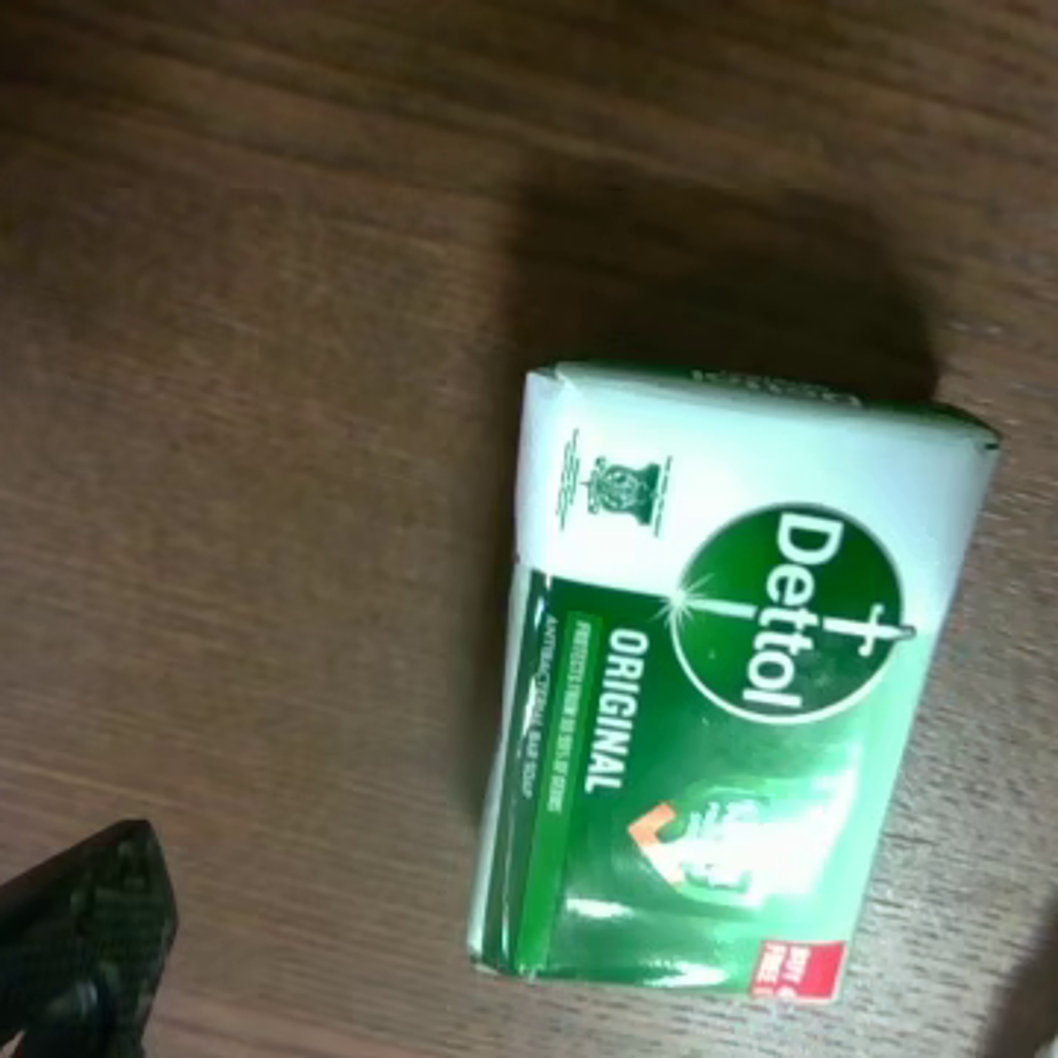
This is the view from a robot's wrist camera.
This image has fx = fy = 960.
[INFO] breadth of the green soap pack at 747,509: 0.05 meters.
